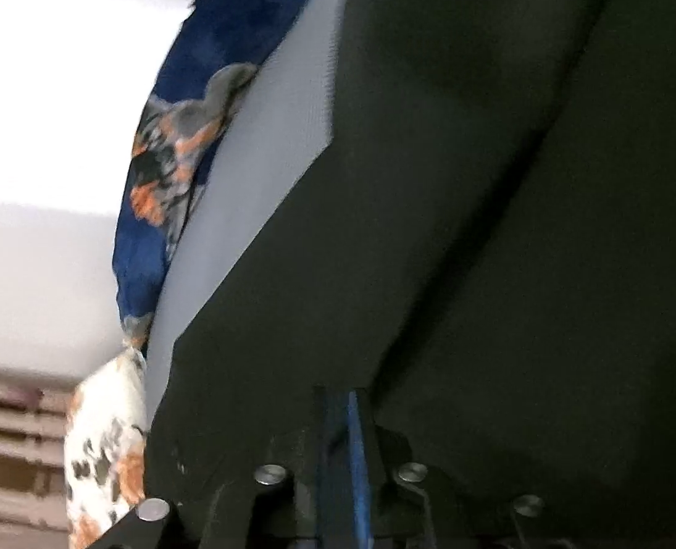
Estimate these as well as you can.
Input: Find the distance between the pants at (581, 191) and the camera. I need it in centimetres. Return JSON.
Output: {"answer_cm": 11.0}
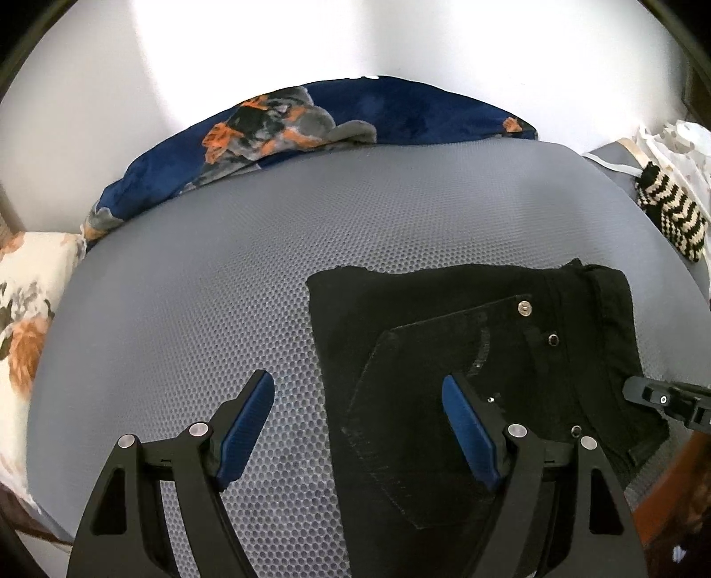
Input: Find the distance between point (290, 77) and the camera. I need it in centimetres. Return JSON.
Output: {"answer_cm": 36.3}
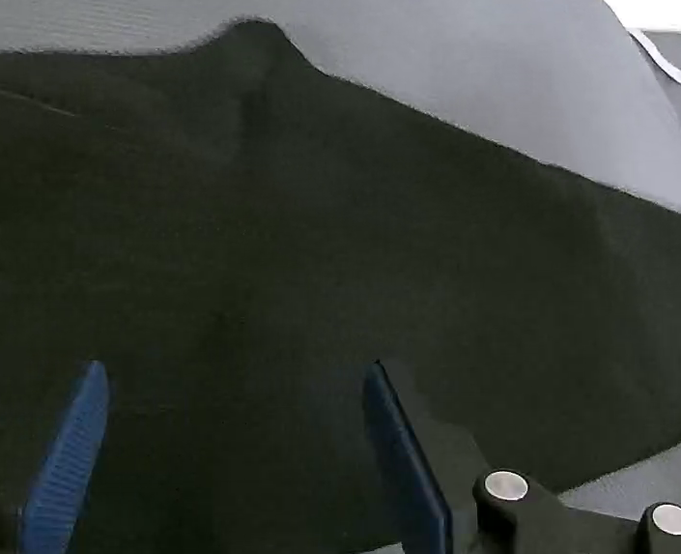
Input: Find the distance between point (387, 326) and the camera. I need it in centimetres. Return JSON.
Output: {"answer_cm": 25.6}
